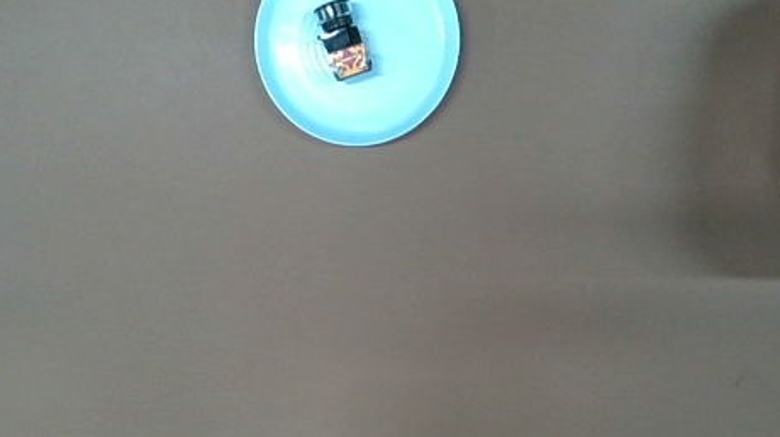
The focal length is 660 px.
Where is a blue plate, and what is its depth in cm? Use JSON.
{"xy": [401, 0], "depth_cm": 59.0}
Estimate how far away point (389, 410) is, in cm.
67.7
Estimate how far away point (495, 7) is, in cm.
59.4
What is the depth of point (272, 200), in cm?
64.2
